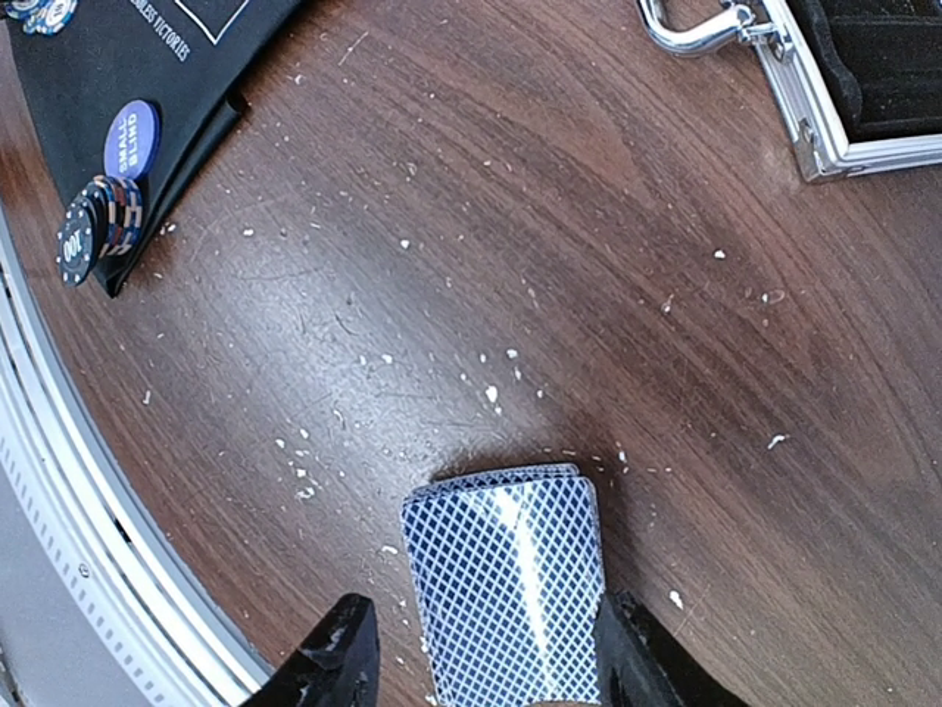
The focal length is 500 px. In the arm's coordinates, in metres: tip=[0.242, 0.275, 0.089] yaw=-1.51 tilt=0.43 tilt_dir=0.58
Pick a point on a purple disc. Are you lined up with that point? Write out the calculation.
Purple disc: at (133, 143)
Spot straight below the gripper: (523, 528)
Error right in the picture ≈ -0.195 m
Error up in the picture ≈ 0.159 m
Picture right, in the arm's axes = (cos(yaw), sin(yaw)) = (cos(-1.51), sin(-1.51)) = (0.061, -0.998)
Picture up, in the arm's axes = (-sin(yaw), cos(yaw)) = (0.998, 0.061)
Move = error right × picture right + error up × picture up = -0.195 × (0.061, -0.998) + 0.159 × (0.998, 0.061) = (0.147, 0.204) m
Goal = tip + move = (0.242, 0.275) + (0.147, 0.204) = (0.389, 0.479) m
Length of the move = √(0.147² + 0.204²) = 0.251 m
Lined up (within 0.02 m)? 0.251 ≥ 0.02, so no
